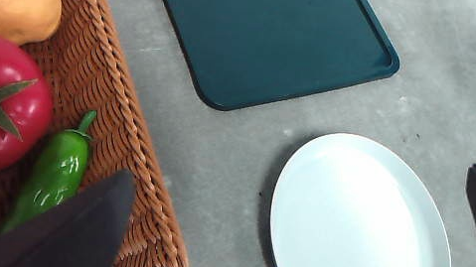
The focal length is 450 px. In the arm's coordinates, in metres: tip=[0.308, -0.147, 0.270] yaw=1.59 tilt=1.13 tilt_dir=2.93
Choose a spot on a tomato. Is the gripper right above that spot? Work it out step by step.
Tomato: pixel (24, 100)
Where the gripper would land: below the image
Offset right in the image ≈ -0.106 m
Offset up in the image ≈ 0.103 m
Image right, in the arm's axes = (cos(yaw), sin(yaw)) = (cos(1.59), sin(1.59)) = (-0.019, 1.000)
Image up, in the arm's axes = (-sin(yaw), cos(yaw)) = (-1.000, -0.019)
Move = offset right × image right + offset up × image up = -0.106 × (-0.019, 1.000) + 0.103 × (-1.000, -0.019) = (-0.101, -0.108) m
New position = tip + move = (0.308, -0.147) + (-0.101, -0.108) = (0.207, -0.255) m
Length of the move = √((-0.101)² + (-0.108)²) = 0.148 m
Lined up (within 0.02 m)? 0.148 ≥ 0.02, so no
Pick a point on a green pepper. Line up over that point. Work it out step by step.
Green pepper: pixel (53, 182)
Where the gripper would land: below the image
Offset right in the image ≈ -0.079 m
Offset up in the image ≈ 0.073 m
Image right, in the arm's axes = (cos(yaw), sin(yaw)) = (cos(1.59), sin(1.59)) = (-0.019, 1.000)
Image up, in the arm's axes = (-sin(yaw), cos(yaw)) = (-1.000, -0.019)
Move = offset right × image right + offset up × image up = -0.079 × (-0.019, 1.000) + 0.073 × (-1.000, -0.019) = (-0.071, -0.080) m
New position = tip + move = (0.308, -0.147) + (-0.071, -0.080) = (0.237, -0.227) m
Length of the move = √((-0.071)² + (-0.080)²) = 0.107 m
Lined up before moving (within 0.02 m)? 0.107 ≥ 0.02, so no
